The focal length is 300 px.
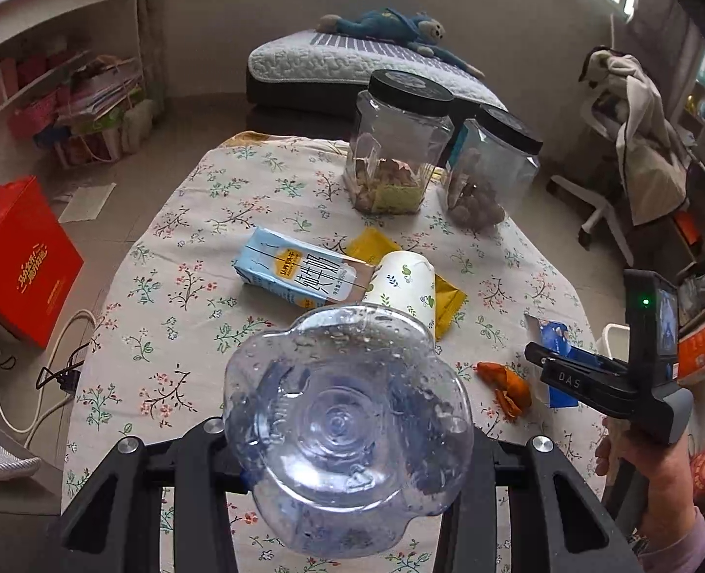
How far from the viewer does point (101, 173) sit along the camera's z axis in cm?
71.9

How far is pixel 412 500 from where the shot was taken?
2.37 inches

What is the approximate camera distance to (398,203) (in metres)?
0.361

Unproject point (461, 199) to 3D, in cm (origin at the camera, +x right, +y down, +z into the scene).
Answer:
(14.3, -11.4, 36.6)

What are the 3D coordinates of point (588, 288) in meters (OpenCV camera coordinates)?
(0.816, 0.000, 0.805)

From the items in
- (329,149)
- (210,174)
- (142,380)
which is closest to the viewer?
(142,380)

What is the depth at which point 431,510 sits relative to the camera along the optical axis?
0.057m

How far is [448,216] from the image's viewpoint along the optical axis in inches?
15.39

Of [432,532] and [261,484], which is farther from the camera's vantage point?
[432,532]

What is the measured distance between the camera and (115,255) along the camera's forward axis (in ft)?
1.838

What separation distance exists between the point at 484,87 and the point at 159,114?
3.842 ft

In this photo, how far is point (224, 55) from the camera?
0.820 metres

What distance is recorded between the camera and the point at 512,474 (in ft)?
0.213

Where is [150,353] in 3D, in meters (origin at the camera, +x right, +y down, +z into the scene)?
(-0.179, 0.059, 0.220)

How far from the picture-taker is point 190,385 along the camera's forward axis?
21.5cm

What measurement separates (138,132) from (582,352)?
4.241ft

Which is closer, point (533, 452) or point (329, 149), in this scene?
point (533, 452)

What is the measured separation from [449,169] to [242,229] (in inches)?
11.16

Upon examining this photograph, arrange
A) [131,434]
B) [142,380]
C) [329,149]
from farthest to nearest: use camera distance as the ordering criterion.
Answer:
[329,149] > [142,380] > [131,434]

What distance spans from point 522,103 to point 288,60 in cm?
107.5

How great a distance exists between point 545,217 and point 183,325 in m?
1.203

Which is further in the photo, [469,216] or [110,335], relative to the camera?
[469,216]

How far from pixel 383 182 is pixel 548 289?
0.271 meters
